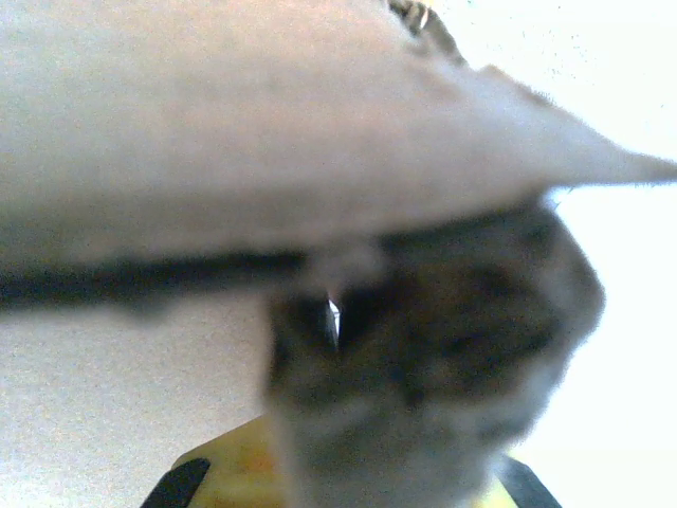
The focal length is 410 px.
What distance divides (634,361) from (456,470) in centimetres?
15.0

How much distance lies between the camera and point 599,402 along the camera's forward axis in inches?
6.57

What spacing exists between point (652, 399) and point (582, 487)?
47 millimetres

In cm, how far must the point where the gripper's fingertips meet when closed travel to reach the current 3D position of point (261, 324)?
5.8

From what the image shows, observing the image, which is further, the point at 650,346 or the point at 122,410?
the point at 650,346

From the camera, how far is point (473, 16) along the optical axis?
0.481 ft

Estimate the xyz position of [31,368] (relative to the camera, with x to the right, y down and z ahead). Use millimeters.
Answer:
(-98, 36, 128)

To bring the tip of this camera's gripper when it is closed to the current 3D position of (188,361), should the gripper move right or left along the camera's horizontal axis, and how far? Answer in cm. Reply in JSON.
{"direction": "left", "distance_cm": 5.2}

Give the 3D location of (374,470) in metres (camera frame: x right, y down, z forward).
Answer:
(0.005, 0.033, 0.062)

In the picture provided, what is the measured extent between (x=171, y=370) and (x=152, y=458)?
3.1 cm

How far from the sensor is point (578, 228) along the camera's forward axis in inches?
6.43

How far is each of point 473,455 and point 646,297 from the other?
148 millimetres

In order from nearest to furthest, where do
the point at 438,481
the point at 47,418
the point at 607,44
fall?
the point at 438,481, the point at 47,418, the point at 607,44

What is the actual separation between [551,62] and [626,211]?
0.067 meters

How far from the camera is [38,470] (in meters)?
0.131

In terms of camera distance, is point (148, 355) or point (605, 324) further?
point (605, 324)

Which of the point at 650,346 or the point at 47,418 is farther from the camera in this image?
the point at 650,346

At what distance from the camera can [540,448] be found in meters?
0.165

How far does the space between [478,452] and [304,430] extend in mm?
29

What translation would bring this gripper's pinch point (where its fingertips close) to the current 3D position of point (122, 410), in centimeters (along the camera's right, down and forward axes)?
(-7.3, 1.6, 4.1)

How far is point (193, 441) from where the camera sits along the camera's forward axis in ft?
0.457

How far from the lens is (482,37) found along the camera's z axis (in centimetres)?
14.8

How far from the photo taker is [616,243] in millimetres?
165

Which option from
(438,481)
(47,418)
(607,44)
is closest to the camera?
(438,481)

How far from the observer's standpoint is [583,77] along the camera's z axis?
156 mm

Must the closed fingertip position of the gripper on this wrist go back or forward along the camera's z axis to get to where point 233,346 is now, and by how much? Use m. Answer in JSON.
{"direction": "forward", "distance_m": 0.046}

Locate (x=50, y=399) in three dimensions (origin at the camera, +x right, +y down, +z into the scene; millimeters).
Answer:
(-93, 46, 130)
